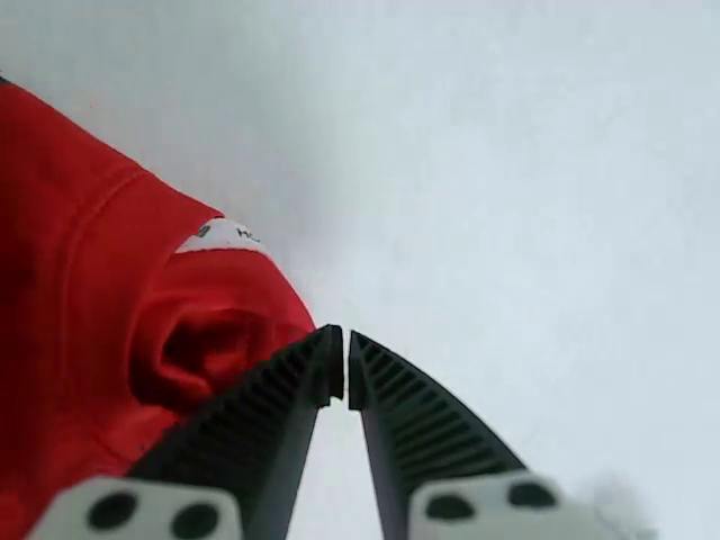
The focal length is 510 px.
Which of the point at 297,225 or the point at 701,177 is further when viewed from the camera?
the point at 701,177

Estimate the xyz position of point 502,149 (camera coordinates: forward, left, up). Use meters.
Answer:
(0.165, -0.048, 0.037)

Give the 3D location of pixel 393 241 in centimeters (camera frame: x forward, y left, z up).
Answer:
(16.1, -1.3, 0.7)

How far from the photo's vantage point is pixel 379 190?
15.7cm

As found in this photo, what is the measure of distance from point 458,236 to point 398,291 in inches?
1.05

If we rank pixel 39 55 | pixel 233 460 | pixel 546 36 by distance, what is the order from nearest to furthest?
pixel 233 460 < pixel 39 55 < pixel 546 36

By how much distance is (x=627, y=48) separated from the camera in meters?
0.170

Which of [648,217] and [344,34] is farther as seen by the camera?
[648,217]

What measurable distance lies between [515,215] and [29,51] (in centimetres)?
14.8

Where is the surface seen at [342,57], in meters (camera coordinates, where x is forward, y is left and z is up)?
(0.147, 0.003, 0.059)

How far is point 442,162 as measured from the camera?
161mm

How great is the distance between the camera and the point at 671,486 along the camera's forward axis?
0.199 meters

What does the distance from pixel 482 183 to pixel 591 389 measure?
8.7cm

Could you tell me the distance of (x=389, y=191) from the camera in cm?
15.8

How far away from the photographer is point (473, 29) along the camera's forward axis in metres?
0.154

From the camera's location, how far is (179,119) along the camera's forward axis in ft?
0.467

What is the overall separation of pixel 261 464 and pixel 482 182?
116mm

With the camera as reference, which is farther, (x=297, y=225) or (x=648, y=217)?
(x=648, y=217)

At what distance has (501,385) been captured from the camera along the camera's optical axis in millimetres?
176

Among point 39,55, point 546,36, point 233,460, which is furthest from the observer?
point 546,36

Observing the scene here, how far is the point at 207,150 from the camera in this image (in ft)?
0.474

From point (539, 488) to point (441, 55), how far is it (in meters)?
0.123

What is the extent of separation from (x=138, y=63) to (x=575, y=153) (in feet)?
0.451
